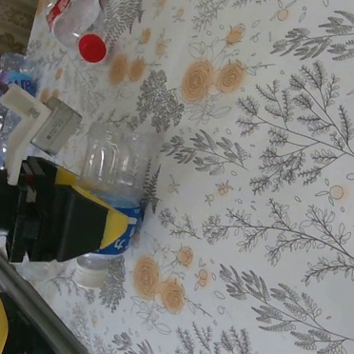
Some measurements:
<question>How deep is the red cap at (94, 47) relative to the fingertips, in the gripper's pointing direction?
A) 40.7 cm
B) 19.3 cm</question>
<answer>A)</answer>
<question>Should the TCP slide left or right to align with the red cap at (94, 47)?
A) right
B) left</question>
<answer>B)</answer>
